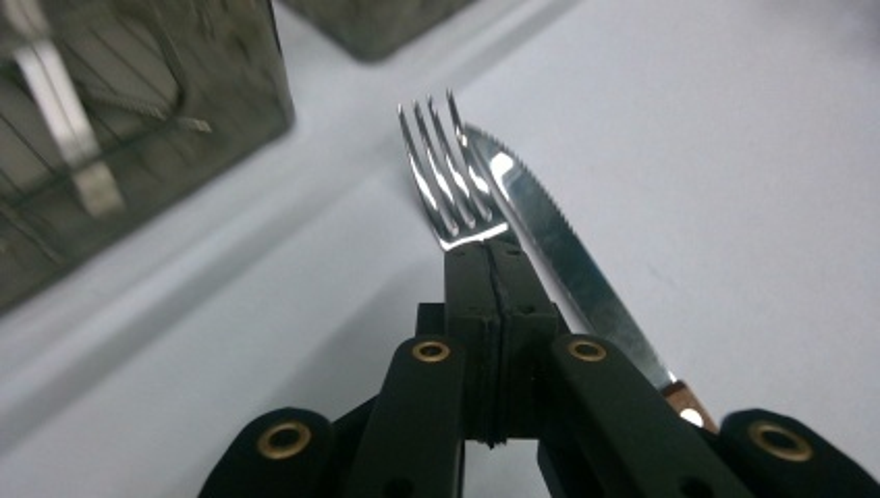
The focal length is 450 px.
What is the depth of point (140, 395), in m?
0.12
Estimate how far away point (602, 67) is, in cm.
19.2
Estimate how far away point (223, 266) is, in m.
0.13
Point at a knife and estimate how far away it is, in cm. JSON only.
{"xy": [526, 202], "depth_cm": 15.1}
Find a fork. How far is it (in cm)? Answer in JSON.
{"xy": [465, 214], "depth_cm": 15.0}
